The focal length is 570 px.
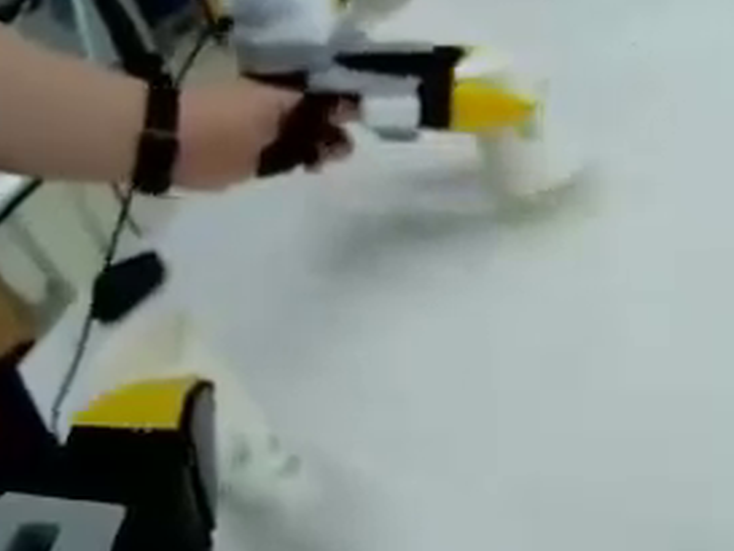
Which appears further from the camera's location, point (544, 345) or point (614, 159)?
point (614, 159)

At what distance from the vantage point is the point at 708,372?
0.229m

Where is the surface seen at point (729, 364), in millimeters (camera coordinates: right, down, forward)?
(162, 49, 225)

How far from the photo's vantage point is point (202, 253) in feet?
1.840

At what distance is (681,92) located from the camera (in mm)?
390

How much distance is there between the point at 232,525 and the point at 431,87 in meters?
0.275

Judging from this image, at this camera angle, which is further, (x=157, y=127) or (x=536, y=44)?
(x=536, y=44)

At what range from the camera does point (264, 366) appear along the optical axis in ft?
1.278

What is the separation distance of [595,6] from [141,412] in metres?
0.678

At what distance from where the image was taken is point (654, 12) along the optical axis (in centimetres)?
52.0

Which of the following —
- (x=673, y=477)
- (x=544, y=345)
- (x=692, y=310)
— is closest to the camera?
(x=673, y=477)

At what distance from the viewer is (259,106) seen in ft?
1.069

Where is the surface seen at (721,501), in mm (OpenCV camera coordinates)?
(131, 100, 187)

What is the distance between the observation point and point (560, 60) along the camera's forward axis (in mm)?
525

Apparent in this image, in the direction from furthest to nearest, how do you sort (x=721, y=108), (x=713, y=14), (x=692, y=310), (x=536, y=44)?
1. (x=536, y=44)
2. (x=713, y=14)
3. (x=721, y=108)
4. (x=692, y=310)

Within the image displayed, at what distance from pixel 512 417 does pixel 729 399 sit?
104mm

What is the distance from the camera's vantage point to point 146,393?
113 millimetres

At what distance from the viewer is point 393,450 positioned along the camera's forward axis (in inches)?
11.49

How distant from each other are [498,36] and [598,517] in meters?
0.593

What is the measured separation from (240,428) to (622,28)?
0.535 m

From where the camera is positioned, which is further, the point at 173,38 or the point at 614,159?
the point at 173,38

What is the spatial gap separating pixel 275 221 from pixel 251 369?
18.3 cm

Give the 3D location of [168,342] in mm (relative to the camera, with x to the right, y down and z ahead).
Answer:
(-94, 35, 258)
